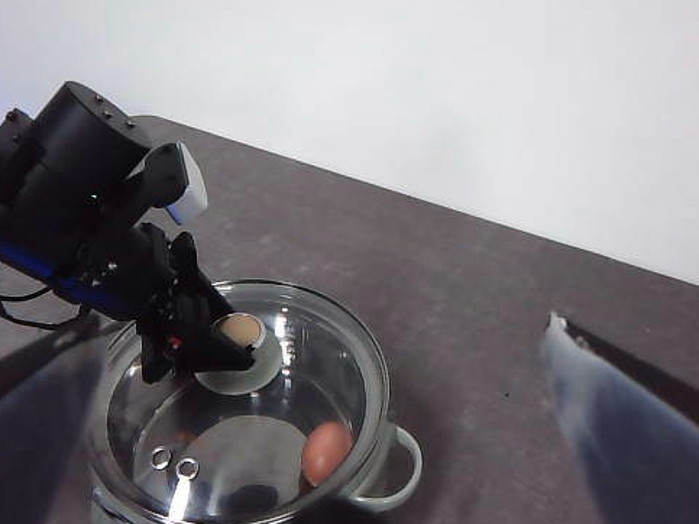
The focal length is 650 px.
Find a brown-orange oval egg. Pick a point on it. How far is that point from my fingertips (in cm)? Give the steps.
Where the fingertips would meet: pixel (324, 330), depth ≈ 13.4 cm
Brown-orange oval egg: pixel (327, 450), depth ≈ 52.9 cm
Forward = object depth − fingertip depth = 52.9 − 13.4 = 39.5 cm
Right of the fingertips ≈ 0.2 cm
Down from the fingertips ≈ 17.3 cm
Straight-line distance = √(forward² + right² + down²) = √(39.5² + 0.2² + 17.3²) = 43.1 cm
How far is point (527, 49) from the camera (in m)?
0.78
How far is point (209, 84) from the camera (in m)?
1.05
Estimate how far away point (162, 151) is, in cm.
40.7
